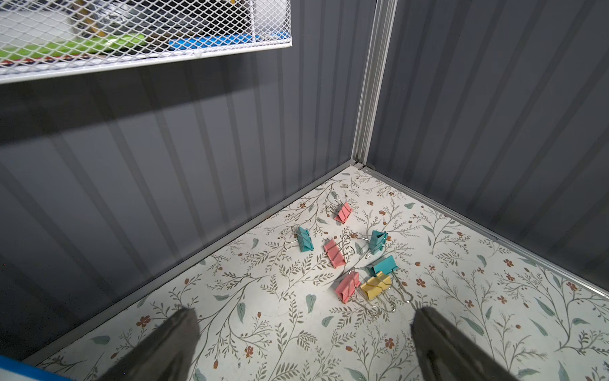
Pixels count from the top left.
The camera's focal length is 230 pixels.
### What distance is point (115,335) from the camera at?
About 34.8 cm.

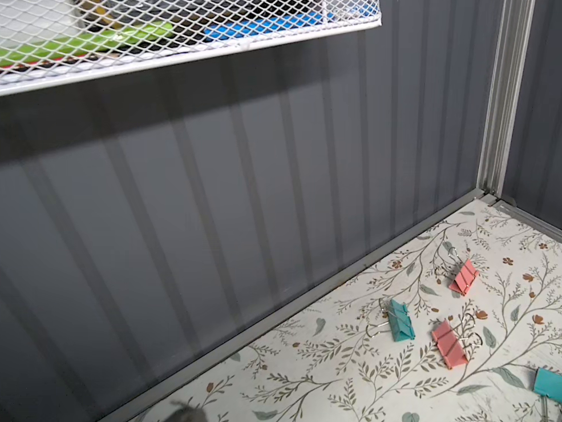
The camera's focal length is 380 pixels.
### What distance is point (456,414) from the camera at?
About 38.0 cm.

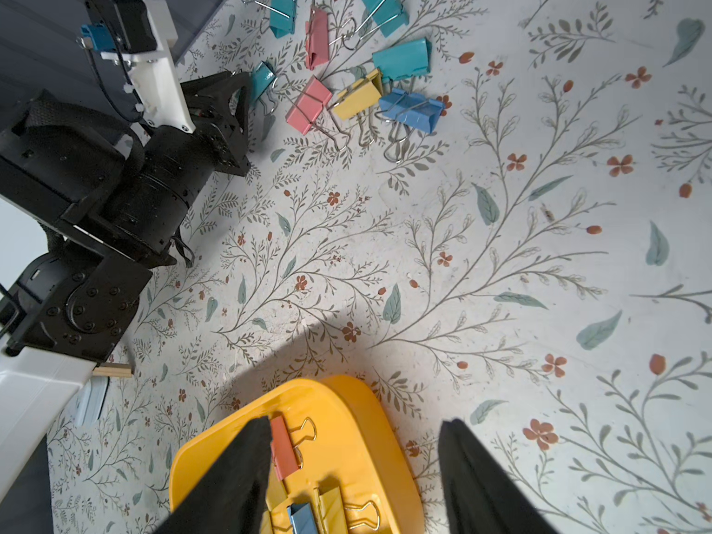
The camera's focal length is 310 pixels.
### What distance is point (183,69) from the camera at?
About 46.6 cm.

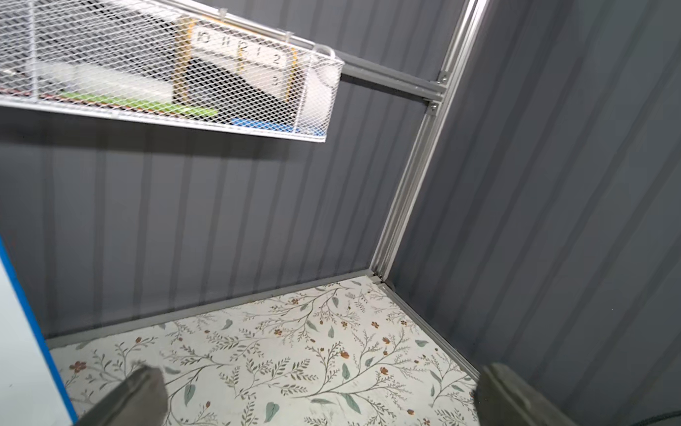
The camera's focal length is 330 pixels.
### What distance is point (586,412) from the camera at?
About 62.4 cm.

